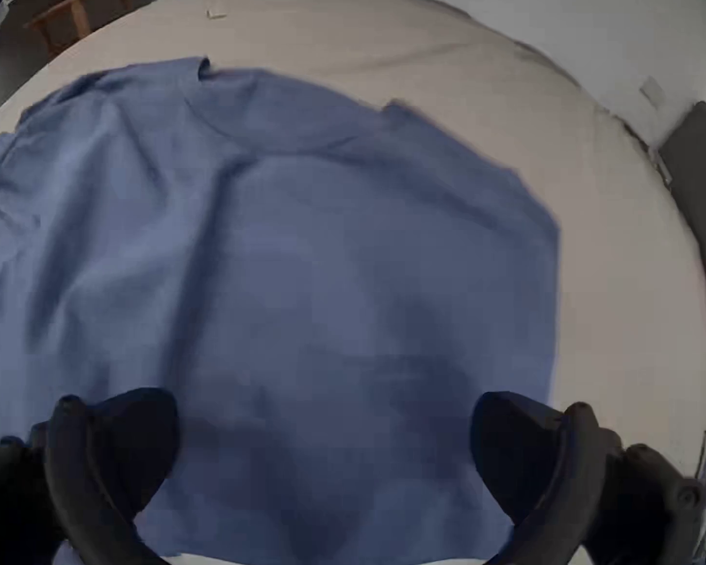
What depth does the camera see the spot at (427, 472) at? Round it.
0.10 meters
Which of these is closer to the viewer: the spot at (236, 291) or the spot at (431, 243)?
The spot at (236, 291)
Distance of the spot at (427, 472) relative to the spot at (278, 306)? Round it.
0.10 meters
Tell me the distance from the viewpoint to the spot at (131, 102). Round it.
0.14 meters
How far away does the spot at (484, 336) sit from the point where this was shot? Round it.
0.13 meters
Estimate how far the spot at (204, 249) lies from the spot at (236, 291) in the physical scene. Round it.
0.03 meters
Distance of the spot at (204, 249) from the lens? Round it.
0.12 meters
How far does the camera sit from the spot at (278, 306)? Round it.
0.11 meters
